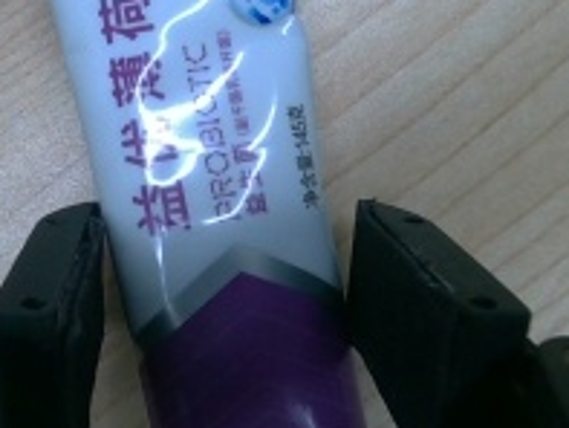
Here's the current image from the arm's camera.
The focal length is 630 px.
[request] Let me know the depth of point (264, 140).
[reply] 0.091m
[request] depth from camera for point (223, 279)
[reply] 0.082m
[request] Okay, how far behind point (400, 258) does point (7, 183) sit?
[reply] 0.025m
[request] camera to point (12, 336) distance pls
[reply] 0.063m
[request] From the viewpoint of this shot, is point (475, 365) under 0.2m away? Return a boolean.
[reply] true
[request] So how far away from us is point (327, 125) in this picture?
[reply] 0.116m
